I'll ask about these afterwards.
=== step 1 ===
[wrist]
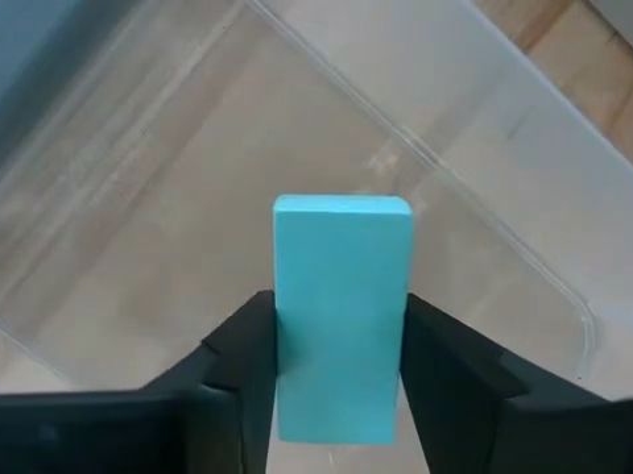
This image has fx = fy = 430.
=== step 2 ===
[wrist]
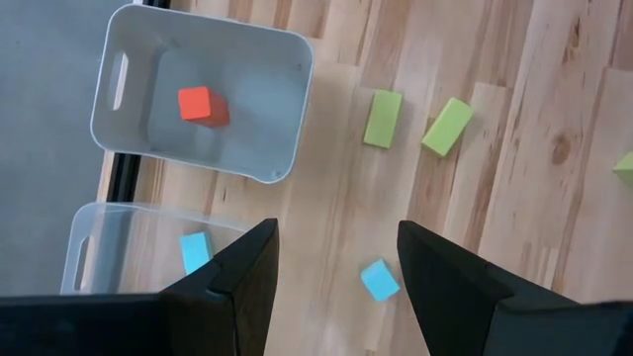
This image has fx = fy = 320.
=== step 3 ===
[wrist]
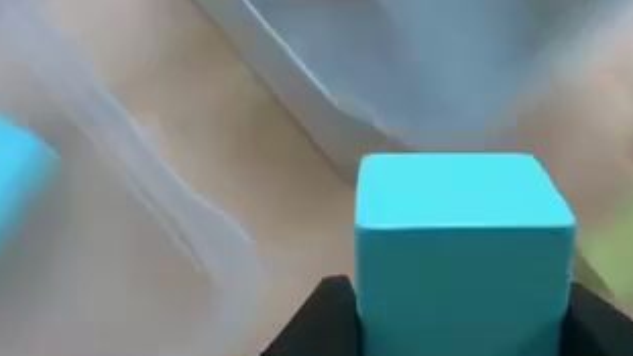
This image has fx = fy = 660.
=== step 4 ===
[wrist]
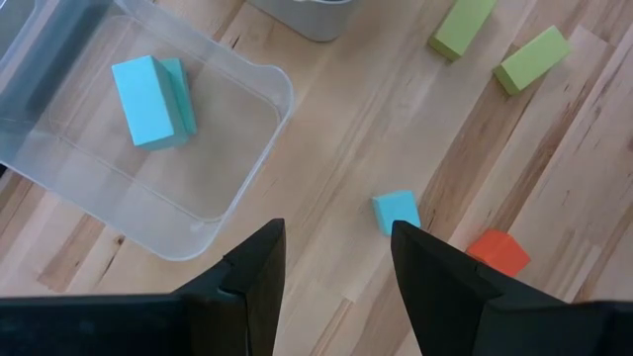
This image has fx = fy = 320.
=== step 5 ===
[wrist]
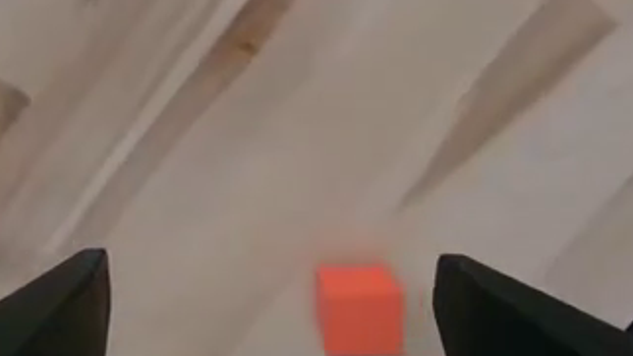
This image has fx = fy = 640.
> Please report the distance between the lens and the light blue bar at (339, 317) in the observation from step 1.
About 3.8 inches.
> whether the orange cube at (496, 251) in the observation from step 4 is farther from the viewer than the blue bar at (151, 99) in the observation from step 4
yes
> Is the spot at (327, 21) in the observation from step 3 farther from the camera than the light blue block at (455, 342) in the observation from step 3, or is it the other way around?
It would be the spot at (327, 21) in the observation from step 3.
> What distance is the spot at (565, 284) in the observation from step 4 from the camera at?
Close to 11.5 inches.
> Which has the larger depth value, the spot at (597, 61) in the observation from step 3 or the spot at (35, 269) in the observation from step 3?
It's the spot at (597, 61) in the observation from step 3.
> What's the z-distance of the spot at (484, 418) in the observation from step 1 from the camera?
That's 2.5 inches.
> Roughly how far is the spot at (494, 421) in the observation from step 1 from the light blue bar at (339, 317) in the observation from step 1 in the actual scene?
Roughly 1.6 inches in a straight line.
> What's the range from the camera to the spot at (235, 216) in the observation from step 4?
It's roughly 10.8 inches from the lens.
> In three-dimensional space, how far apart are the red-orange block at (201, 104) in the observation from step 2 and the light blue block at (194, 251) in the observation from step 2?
Somewhere around 6.3 inches.
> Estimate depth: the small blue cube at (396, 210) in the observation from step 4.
10.0 inches from the camera.
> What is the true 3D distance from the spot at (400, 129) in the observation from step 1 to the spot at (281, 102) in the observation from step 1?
roughly 1.4 inches
